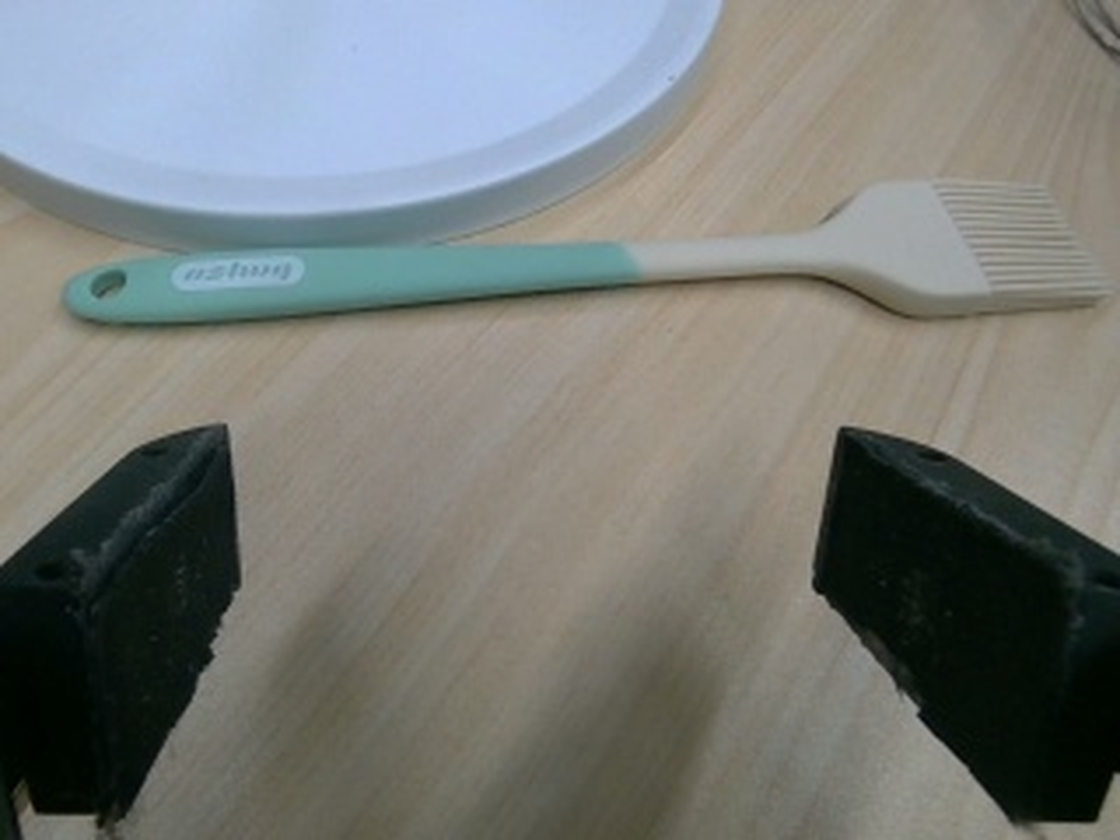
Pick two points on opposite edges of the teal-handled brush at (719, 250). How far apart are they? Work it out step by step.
Real size ≈ 17.8 cm
Endpoints: (204, 253), (1083, 249)
Size in pixels = √((1083 − 204)² + (253 − 249)²) = 879 px
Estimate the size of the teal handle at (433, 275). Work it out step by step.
Real size ≈ 10.9 cm
Endpoints: (64, 295), (634, 265)
Size in pixels = √((634 − 64)² + (295 − 265)²) = 571 px
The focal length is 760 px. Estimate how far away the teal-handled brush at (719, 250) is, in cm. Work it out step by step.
Depth = focal length × real size ÷ size in pixels = 760 × 17.8 ÷ 879 = 15.4 cm
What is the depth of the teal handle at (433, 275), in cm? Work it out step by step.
Depth = focal length × real size ÷ size in pixels = 760 × 10.9 ÷ 571 = 14.5 cm
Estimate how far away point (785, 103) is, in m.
0.183
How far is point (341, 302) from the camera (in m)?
0.144
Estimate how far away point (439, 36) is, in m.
0.176
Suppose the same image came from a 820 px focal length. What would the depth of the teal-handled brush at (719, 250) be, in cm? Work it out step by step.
Depth = focal length × real size ÷ size in pixels = 820 × 17.8 ÷ 879 = 16.6 cm
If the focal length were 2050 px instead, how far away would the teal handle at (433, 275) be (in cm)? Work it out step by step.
Depth = focal length × real size ÷ size in pixels = 2050 × 10.9 ÷ 571 = 39.1 cm
